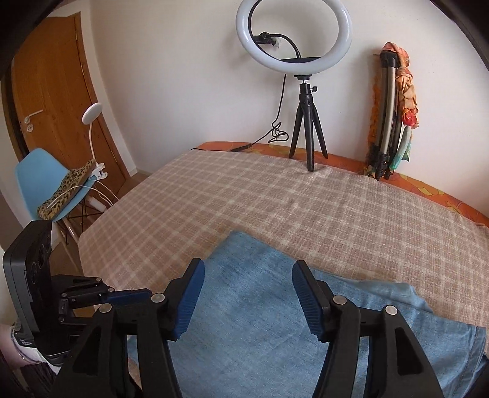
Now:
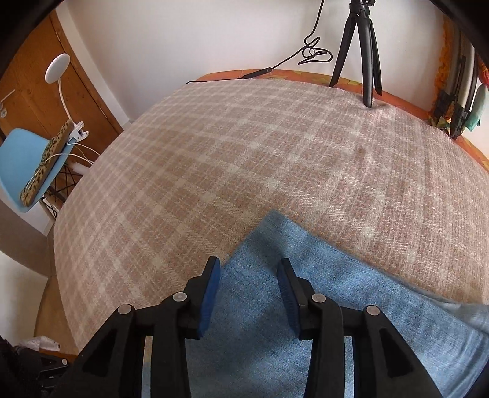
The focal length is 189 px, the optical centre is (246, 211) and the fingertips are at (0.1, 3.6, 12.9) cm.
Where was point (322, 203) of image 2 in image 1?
[261, 229]
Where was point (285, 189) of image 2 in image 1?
[243, 223]
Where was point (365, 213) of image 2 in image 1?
[284, 233]
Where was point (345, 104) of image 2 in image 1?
[293, 171]
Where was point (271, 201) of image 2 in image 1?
[235, 229]
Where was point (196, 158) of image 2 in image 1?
[199, 207]
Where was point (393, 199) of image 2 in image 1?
[305, 226]
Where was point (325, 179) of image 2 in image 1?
[265, 218]
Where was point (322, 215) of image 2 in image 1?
[260, 235]
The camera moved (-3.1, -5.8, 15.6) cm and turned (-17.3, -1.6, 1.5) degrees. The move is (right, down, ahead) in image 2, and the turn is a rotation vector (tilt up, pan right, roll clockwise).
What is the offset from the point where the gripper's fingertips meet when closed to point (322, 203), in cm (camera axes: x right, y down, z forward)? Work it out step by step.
Match in image 1: (261, 229)
Lens distortion: small
Corrected for the turn = (261, 229) rotated by (17.3, 1.6, -1.5) degrees = (266, 171)
Disparity in x = 266 - 322 = -56 px
Pixels from centre = 266 - 246 = 20 px
Depth = (focal length × move right - pixels from centre × move ahead) / disparity = (189 × (-3.1) - 20 × 15.6) / (-56) = (-585.9 - 312) / (-56) = -897.9 / (-56) = 16.0 cm
Right of the camera ≈ 6.8 cm
Down from the camera ≈ -0.7 cm
From the fingertips = (right, down, depth) - fingertips = (6.8, -0.7, 16.0) - (0.1, 3.6, 12.9) = (6.7, -4.3, 3.1) cm
Between the fingers? no
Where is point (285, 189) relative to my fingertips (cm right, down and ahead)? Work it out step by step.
Match in image 1: (243, 223)
Lens distortion: small
Corrected for the turn = (243, 223) rotated by (17.3, 1.6, -1.5) degrees = (248, 165)
Disparity in x = 248 - 285 = -37 px
Pixels from centre = 248 - 246 = 2 px
Depth = (focal length × move right - pixels from centre × move ahead) / disparity = (189 × (-3.1) - 2 × 15.6) / (-37) = (-585.9 - 31.2) / (-37) = -617.1 / (-37) = 16.7 cm
Right of the camera ≈ 3.6 cm
Down from the camera ≈ -2.0 cm
From the fingertips = (right, down, depth) - fingertips = (3.6, -2.0, 16.7) - (0.1, 3.6, 12.9) = (3.5, -5.6, 3.8) cm
Between the fingers? no
